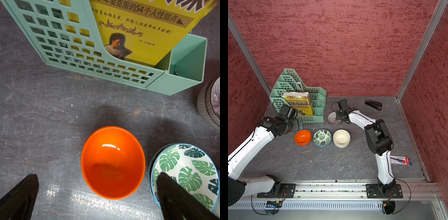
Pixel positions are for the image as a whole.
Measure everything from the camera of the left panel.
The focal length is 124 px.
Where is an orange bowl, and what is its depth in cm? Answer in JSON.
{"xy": [112, 162], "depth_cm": 25.4}
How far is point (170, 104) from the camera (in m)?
0.302
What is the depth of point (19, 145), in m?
0.278
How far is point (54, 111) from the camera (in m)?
0.291
